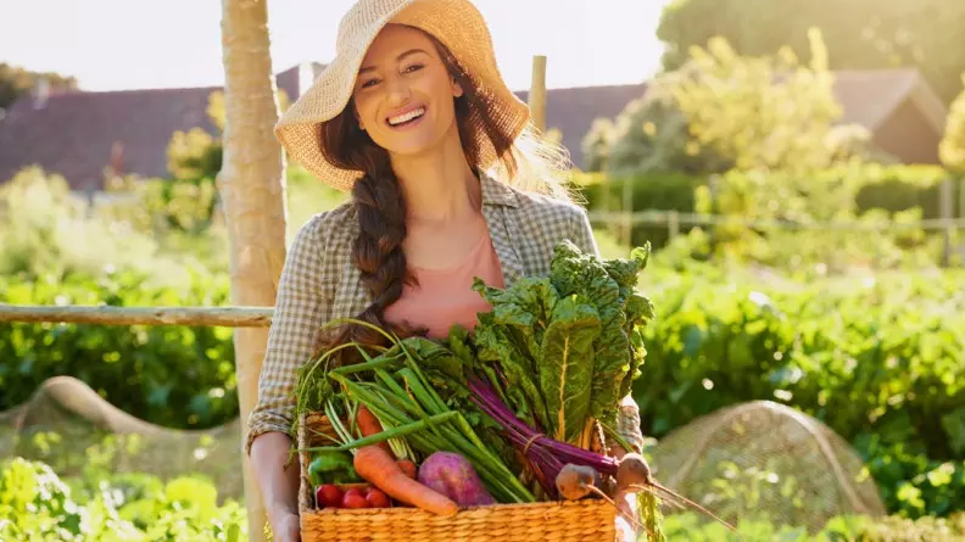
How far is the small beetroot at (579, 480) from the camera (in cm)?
187.2
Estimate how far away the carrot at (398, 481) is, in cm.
191.4
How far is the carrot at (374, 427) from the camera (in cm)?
209.4
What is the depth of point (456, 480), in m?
1.921
